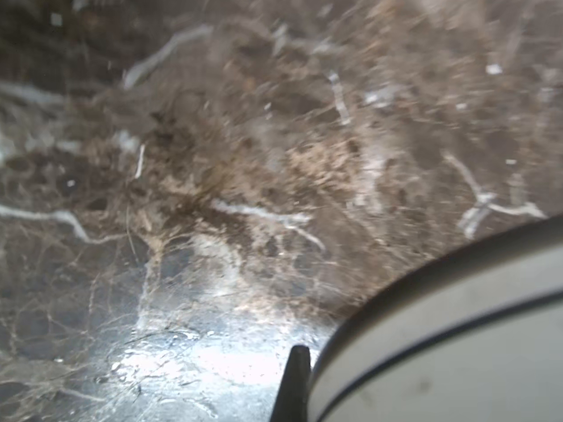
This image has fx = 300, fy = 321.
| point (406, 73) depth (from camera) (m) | 0.151 |
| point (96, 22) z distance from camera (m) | 0.118 |
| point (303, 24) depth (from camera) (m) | 0.134 |
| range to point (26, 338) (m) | 0.135 |
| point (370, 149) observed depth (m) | 0.154 |
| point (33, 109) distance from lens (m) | 0.120 |
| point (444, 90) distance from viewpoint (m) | 0.158 |
